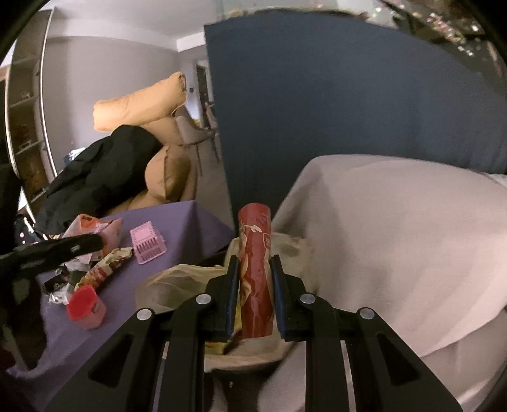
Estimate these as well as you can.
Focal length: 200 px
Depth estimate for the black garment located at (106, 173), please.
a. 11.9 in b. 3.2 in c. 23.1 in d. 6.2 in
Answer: c
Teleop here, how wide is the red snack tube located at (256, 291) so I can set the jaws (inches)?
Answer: 0.7 in
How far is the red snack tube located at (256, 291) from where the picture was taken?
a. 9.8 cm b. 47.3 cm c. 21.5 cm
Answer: a
